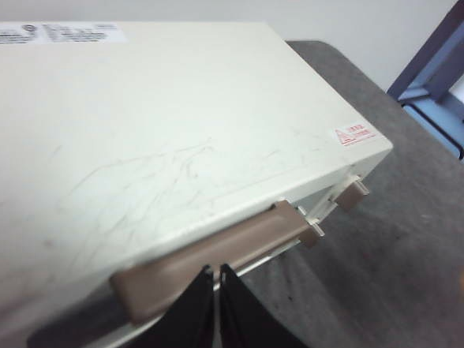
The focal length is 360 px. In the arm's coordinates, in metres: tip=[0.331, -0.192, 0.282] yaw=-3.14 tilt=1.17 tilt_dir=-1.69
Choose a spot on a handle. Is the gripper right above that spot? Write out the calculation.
Handle: at (211, 256)
Going straight down, the gripper lands at: (187, 321)
Gap right in the picture ≈ 0.014 m
Gap up in the picture ≈ 0.045 m
Picture right, in the arm's axes = (cos(yaw), sin(yaw)) = (cos(-3.14), sin(-3.14)) = (-1.000, -0.002)
Picture up, in the arm's axes = (-sin(yaw), cos(yaw)) = (0.002, -1.000)
Move = gap right · picture right + gap up · picture up = 0.014 · (-1.000, -0.002) + 0.045 · (0.002, -1.000) = (-0.014, -0.045) m
Target = tip + move = (0.331, -0.192) + (-0.014, -0.045) = (0.317, -0.237) m
Distance to move = √((-0.014)² + (-0.045)²) = 0.047 m
Lined up (within 0.02 m)? 0.047 ≥ 0.02, so no
